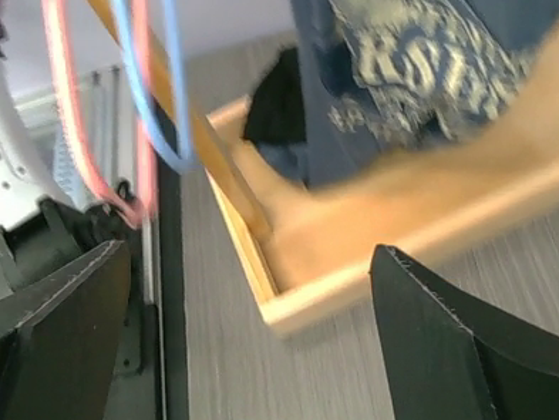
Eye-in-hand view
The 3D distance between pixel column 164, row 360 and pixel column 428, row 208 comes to 29.4 cm.
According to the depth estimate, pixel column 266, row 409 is 49.5 cm from the camera.
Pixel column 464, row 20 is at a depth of 36.2 cm.
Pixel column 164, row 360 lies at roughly 54.5 cm from the camera.
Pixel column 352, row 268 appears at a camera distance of 47.4 cm.
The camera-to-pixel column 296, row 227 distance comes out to 56.0 cm.
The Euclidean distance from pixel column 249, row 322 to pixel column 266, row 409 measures 8.1 cm.
